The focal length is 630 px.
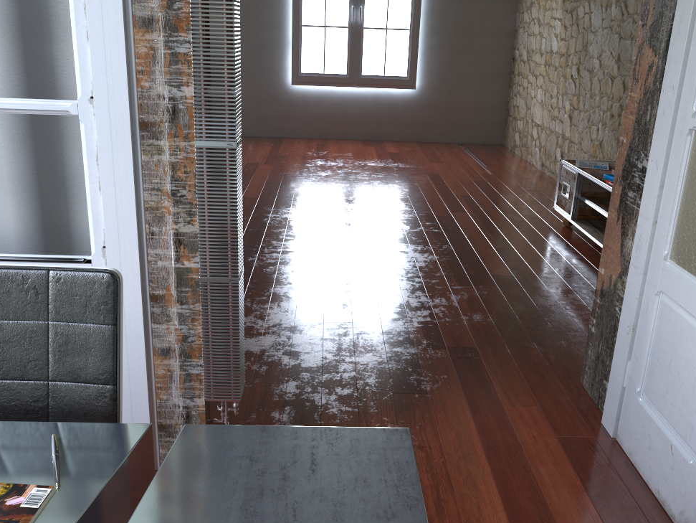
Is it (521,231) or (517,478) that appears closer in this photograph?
(517,478)

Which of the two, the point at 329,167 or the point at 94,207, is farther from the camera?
the point at 329,167

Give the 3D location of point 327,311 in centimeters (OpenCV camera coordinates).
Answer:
(-11, 25, 330)

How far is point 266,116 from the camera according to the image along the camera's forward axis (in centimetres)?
815

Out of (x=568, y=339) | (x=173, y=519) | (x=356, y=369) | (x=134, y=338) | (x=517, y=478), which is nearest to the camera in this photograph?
(x=173, y=519)

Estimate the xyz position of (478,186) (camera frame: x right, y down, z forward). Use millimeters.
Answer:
(1250, -722, 6049)

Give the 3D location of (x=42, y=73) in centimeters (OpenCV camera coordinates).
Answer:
(-98, -60, 200)

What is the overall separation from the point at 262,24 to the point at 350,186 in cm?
313

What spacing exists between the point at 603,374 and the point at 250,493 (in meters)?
1.84

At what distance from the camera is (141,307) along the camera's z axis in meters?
1.90

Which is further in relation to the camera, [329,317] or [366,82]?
[366,82]

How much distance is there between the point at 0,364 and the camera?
1299 millimetres

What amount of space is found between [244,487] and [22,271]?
0.63 meters

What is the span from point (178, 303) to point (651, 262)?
153 cm

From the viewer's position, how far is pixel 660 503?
2049mm

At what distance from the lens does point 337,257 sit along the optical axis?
405 cm

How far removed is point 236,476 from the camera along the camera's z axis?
1.11 metres

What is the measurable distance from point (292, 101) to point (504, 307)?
5.43 meters

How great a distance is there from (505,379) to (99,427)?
1902 millimetres

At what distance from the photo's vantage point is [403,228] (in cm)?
469

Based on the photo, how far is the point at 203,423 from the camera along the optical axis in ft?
6.71

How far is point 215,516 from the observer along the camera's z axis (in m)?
1.02

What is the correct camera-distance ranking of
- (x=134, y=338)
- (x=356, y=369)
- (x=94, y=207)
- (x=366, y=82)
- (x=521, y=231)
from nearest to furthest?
(x=94, y=207), (x=134, y=338), (x=356, y=369), (x=521, y=231), (x=366, y=82)
